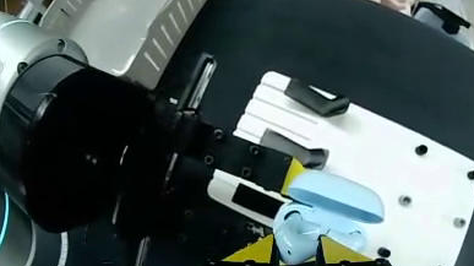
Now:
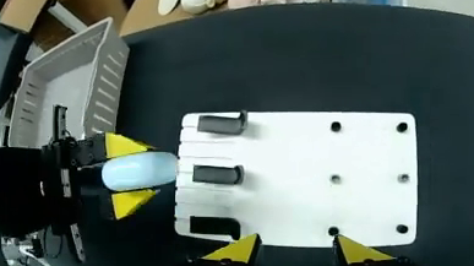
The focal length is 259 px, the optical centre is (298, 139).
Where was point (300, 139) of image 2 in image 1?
[385, 148]
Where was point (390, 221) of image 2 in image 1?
[434, 260]
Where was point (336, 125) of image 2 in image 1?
[422, 149]
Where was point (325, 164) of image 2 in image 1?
[400, 183]
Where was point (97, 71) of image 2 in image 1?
out of view
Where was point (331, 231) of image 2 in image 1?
[381, 251]
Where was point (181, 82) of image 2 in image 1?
[273, 37]
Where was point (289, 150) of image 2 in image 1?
[371, 154]
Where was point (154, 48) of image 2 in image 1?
out of view
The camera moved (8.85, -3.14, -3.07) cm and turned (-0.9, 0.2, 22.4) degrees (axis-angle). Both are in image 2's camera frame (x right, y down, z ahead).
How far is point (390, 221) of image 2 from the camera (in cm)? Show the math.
In image 1: (434, 260)
Lens distortion: too large to triangulate
Depth ≈ 27.7 cm
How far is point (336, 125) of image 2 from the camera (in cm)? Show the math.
In image 1: (422, 149)
Lens distortion: too large to triangulate
Depth ≈ 29.6 cm
